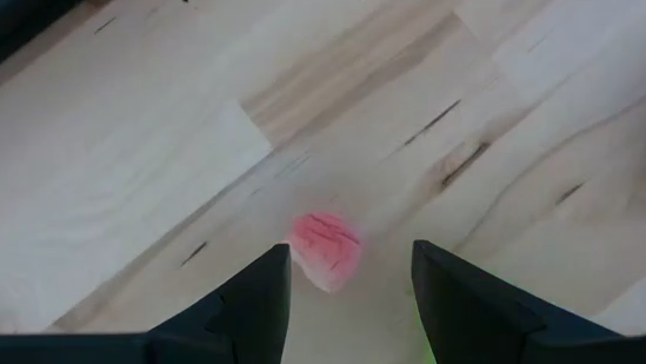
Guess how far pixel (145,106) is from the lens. about 14.9 cm
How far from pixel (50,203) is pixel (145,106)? about 5.4 cm
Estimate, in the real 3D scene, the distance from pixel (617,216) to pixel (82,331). about 21.5 cm
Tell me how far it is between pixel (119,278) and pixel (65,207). about 3.5 cm
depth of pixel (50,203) about 14.7 cm
